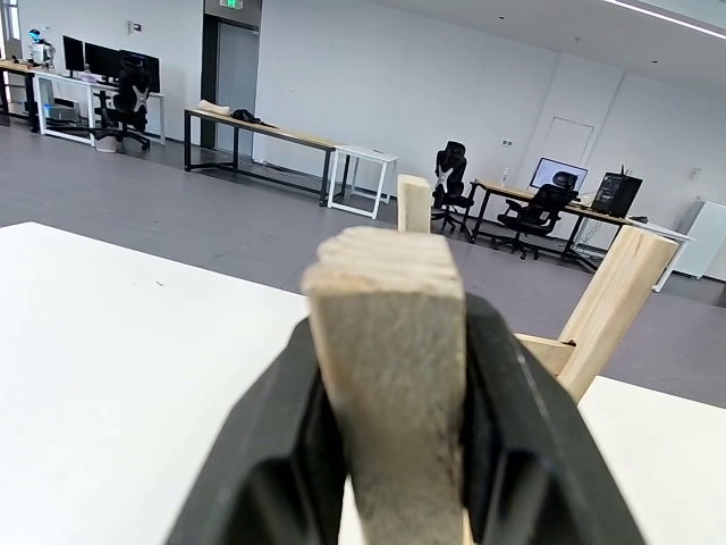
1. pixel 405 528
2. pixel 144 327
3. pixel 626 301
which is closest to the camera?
pixel 405 528

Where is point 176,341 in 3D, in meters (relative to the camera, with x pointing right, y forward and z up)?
(-0.217, 0.358, -0.054)

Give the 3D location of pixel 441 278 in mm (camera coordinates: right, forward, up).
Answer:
(10, 61, 2)

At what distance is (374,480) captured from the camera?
0.227ft

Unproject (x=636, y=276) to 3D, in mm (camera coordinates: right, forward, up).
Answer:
(143, 195, 7)

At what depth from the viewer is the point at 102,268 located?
1.439ft

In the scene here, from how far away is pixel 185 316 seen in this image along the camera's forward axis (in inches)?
15.65

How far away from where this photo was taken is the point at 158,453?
25.2 centimetres

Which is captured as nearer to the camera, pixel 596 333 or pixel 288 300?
pixel 596 333

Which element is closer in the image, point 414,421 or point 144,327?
point 414,421

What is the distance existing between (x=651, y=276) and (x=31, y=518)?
0.388 metres

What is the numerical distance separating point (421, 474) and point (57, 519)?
0.263 meters

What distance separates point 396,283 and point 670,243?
203 millimetres

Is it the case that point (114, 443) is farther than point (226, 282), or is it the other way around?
point (226, 282)

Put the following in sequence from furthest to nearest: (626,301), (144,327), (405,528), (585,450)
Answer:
(144,327), (626,301), (405,528), (585,450)

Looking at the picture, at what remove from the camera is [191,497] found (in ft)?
0.163

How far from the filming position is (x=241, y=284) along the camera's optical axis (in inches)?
19.18

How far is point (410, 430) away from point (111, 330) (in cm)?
40.2

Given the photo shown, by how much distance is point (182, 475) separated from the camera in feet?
0.794

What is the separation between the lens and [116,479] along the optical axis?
229 millimetres

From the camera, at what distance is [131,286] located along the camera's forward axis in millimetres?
422

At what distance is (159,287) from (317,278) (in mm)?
462
